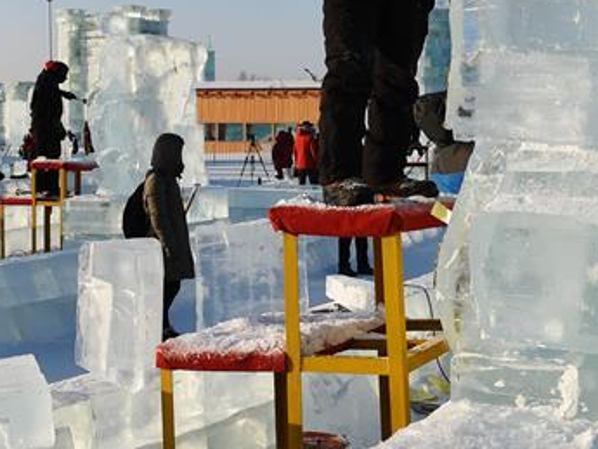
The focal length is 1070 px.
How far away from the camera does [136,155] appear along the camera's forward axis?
12.1 metres

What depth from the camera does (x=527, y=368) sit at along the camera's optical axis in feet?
8.72

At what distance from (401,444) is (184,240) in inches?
170

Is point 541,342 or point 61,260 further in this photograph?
point 61,260

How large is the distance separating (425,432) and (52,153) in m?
10.8

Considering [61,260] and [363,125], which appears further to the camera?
[61,260]

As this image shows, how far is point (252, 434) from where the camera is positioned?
17.2ft

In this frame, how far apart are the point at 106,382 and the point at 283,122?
98.3ft

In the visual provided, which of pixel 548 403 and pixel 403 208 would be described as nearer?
pixel 548 403

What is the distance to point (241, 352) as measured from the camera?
3516 millimetres

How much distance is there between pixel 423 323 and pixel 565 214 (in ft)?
5.04

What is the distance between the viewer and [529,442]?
8.10ft

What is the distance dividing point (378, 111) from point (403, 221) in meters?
0.54

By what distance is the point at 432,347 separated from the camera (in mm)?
3595

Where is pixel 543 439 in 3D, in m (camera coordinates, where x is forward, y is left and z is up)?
(2.49, -0.54, -0.48)

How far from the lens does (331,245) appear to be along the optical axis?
10634mm

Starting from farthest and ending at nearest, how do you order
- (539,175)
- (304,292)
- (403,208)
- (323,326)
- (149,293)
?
(304,292) > (149,293) > (323,326) > (403,208) > (539,175)

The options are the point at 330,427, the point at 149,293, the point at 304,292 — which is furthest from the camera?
the point at 304,292

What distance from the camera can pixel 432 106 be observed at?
390cm

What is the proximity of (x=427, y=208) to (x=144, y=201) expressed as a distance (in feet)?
11.9

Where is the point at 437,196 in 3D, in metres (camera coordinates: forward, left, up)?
(3.59, -0.46, 0.09)

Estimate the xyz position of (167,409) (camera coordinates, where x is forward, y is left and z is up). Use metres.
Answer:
(3.82, 0.47, -0.65)

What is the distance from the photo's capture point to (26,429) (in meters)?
3.45
